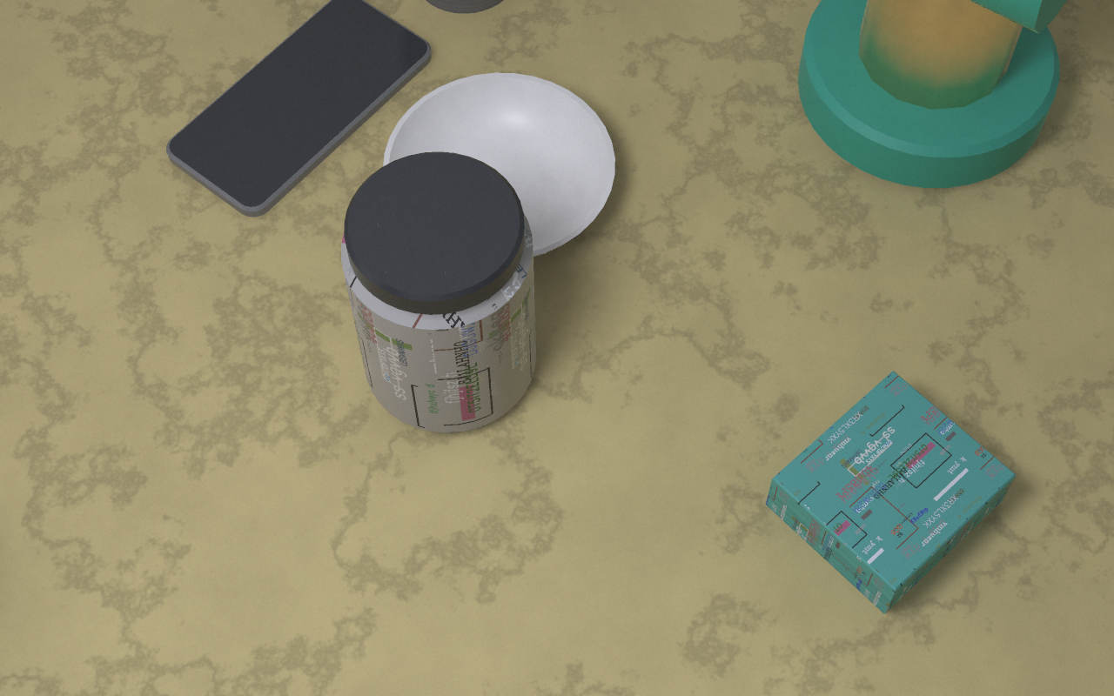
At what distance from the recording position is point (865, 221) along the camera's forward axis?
34.26 inches

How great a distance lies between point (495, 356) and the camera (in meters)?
0.75

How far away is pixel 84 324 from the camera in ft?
2.76

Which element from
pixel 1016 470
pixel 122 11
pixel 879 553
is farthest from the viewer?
pixel 122 11

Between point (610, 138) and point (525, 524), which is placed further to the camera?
point (610, 138)

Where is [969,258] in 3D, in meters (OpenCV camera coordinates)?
(0.215, -0.046, 0.858)

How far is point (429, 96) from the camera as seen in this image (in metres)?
0.88

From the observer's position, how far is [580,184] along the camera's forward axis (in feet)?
2.86

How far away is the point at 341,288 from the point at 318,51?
0.15 m

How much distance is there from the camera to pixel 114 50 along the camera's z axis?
930mm

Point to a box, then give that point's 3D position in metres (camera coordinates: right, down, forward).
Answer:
(889,491), at (0.153, 0.066, 0.759)

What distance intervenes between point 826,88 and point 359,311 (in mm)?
292

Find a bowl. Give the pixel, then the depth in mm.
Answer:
[520, 145], 891 mm

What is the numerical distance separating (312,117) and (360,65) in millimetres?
43

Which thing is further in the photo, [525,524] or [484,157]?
[484,157]

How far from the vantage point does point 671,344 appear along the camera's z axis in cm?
83.3

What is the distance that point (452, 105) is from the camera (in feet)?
2.91

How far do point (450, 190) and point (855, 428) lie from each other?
221mm

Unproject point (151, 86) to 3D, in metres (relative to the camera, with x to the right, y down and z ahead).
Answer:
(-0.225, -0.145, 0.917)
